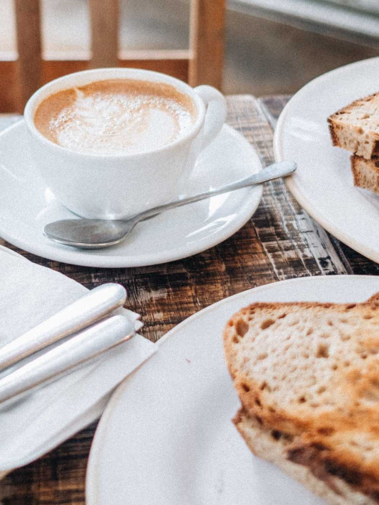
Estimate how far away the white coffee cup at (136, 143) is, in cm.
52.7
